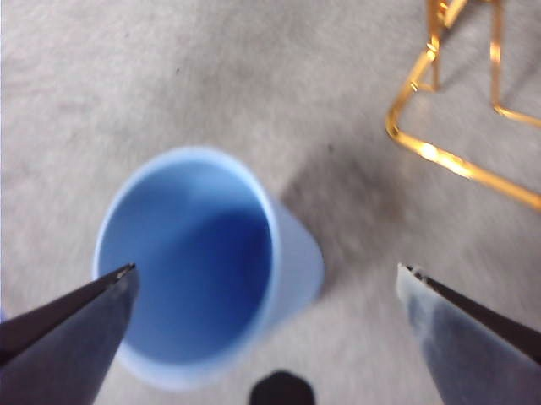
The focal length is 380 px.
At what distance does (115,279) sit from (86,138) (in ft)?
0.828

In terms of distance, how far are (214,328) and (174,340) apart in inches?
0.95

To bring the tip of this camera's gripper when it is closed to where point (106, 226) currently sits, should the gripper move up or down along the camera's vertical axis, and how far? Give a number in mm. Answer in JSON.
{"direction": "up", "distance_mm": 19}

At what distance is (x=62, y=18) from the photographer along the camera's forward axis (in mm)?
371

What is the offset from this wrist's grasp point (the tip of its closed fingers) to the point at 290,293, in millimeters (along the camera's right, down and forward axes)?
(4, 7, 28)

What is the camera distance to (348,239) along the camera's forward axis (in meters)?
0.228

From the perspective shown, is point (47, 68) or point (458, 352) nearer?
point (458, 352)

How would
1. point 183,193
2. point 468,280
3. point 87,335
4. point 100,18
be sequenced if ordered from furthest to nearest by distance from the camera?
1. point 100,18
2. point 468,280
3. point 183,193
4. point 87,335

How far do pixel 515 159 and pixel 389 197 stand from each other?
6.7 centimetres

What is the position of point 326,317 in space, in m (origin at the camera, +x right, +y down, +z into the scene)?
(0.029, 0.068, 0.223)

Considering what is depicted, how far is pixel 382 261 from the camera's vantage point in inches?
8.58

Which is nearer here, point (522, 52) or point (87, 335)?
point (87, 335)

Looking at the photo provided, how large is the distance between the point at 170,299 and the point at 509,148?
19.2 cm

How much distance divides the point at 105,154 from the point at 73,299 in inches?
9.42

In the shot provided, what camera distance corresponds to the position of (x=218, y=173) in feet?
0.532

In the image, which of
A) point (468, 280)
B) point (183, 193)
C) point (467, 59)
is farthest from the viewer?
point (467, 59)

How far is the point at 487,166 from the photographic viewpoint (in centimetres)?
20.9

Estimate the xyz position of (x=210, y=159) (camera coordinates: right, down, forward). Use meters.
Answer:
(-0.026, -0.016, 0.148)

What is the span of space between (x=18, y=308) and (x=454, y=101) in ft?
1.180

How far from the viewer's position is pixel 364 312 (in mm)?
216

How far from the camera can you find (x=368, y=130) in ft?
0.778

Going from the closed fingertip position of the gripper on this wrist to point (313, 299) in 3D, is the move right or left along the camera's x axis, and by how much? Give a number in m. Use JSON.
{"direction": "right", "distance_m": 0.020}

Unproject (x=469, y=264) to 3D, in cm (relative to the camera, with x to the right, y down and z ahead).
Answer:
(10.1, 3.3, 20.2)

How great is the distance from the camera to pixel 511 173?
0.204m

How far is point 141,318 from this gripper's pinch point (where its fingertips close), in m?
0.070

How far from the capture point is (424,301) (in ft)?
0.387

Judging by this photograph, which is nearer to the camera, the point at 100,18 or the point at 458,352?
the point at 458,352
